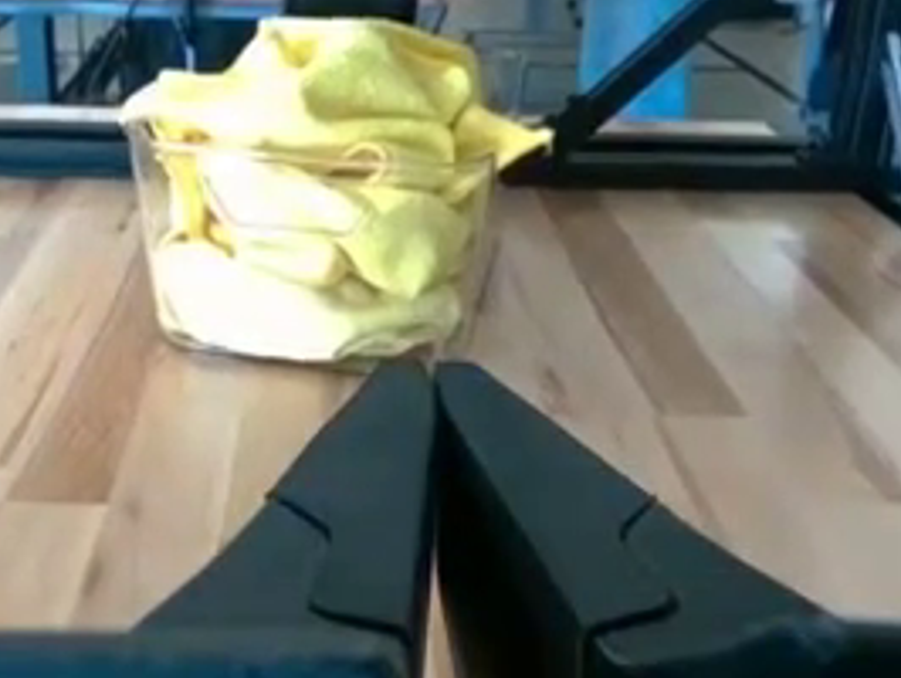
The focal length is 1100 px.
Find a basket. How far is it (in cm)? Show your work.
Location: (313, 249)
Opposite edges: (292, 361), (312, 155)
Span in pixels = √((312 - 292)² + (361 - 155)²) = 207 px
Physical span ≈ 9.6 cm
Distance = focal length · physical span / span in pixels = 1100 · 9.6 / 207 = 51.0 cm
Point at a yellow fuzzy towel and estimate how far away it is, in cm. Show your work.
Location: (326, 147)
Opposite edges: (335, 22), (335, 357)
Span in pixels = 357 - 22 = 335 px
Physical span ≈ 15.2 cm
Distance = focal length · physical span / span in pixels = 1100 · 15.2 / 335 = 49.9 cm
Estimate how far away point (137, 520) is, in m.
0.400
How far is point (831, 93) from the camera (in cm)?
77.0
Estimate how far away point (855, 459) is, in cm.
44.7
